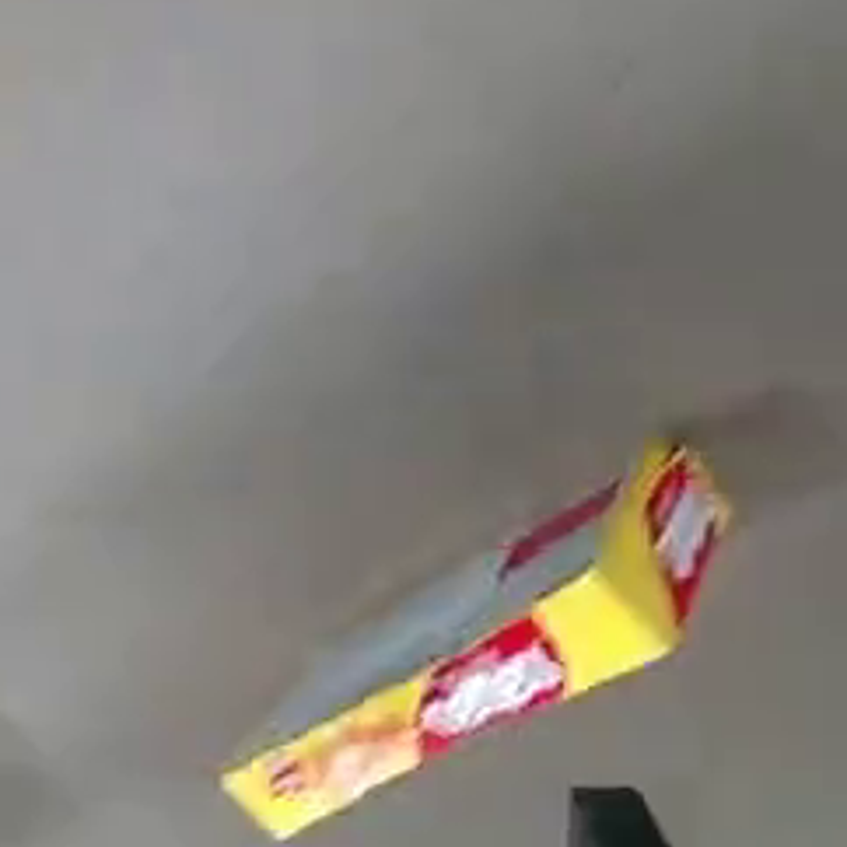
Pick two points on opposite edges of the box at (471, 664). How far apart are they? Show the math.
Physical size ≈ 21.3 cm
Edges: (244, 805), (726, 508)
Size in pixels = √((726 − 244)² + (805 − 508)²) = 566 px
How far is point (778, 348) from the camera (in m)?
0.450
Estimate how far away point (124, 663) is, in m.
0.664
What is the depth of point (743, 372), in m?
0.459
